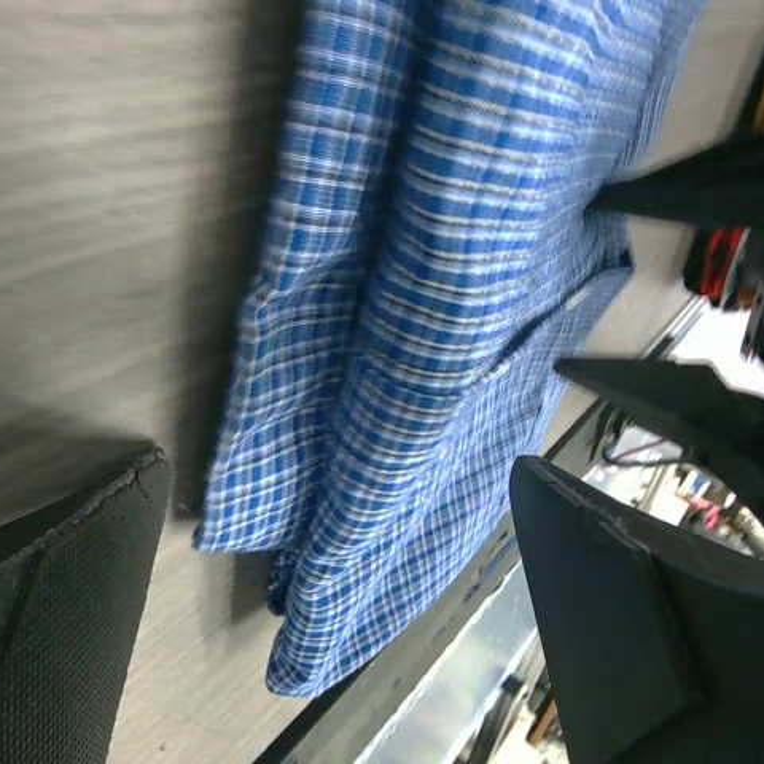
Q: depth from camera for the cloth @ column 440, row 261
Give it in cm. Round it. Format: JSON
A: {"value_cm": 13}
Q: I need to center on the cloth @ column 440, row 261. Shift left or right? Format: JSON
A: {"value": "right"}
